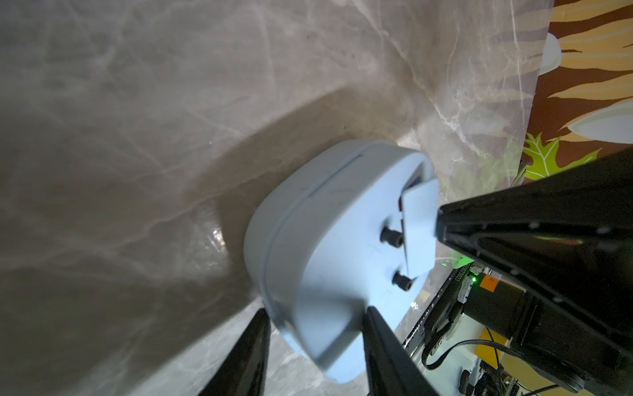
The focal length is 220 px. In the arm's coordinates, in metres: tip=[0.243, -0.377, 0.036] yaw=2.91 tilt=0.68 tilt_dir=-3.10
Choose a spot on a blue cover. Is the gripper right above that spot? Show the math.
Blue cover: pixel (419, 226)
Going straight down, the gripper lands at: (315, 321)
Error right in the image ~ 0.048 m
Error up in the image ~ 0.034 m
Image right, in the arm's axes = (cos(yaw), sin(yaw)) = (cos(2.91), sin(2.91)) = (-0.973, 0.230)
Image up, in the arm's axes = (-sin(yaw), cos(yaw)) = (-0.230, -0.973)
Move = error right * image right + error up * image up = 0.048 * (-0.973, 0.230) + 0.034 * (-0.230, -0.973) = (-0.055, -0.022) m
Target = tip + move = (0.243, -0.377) + (-0.055, -0.022) = (0.188, -0.399) m
Distance to move = sqrt((-0.055)**2 + (-0.022)**2) = 0.059 m
Lined up (within 0.02 m)? 0.059 >= 0.02, so no
